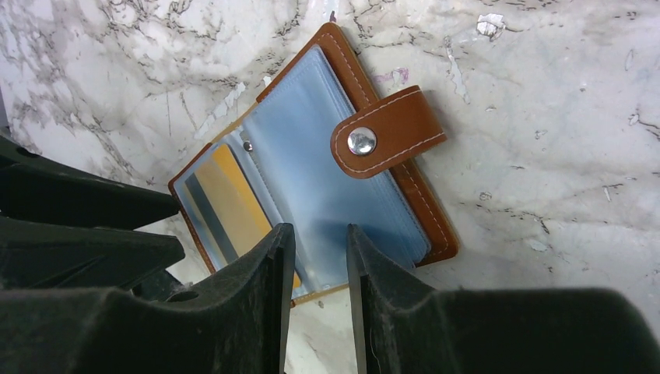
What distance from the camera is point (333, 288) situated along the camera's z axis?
16.6 cm

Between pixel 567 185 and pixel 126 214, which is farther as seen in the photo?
pixel 126 214

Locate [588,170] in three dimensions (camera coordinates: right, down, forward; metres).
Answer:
(0.077, -0.006, 0.101)

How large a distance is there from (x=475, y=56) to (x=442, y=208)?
5.5 cm

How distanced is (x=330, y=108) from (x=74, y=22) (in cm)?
26.9

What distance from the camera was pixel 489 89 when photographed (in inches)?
4.37

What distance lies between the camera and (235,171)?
0.590 feet

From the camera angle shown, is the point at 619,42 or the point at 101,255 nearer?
the point at 619,42

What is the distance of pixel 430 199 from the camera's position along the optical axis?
0.420ft

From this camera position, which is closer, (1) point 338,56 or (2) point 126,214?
(1) point 338,56

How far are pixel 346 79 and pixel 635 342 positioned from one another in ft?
0.39

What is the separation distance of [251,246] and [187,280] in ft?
0.37

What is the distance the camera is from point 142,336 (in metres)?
0.04

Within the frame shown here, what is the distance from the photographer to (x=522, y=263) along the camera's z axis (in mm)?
118

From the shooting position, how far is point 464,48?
0.11 metres

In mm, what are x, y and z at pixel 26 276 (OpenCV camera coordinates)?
(-132, 38, 145)

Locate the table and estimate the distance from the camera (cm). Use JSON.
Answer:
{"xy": [545, 93], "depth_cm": 10.2}

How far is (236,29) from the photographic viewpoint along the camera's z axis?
170 millimetres
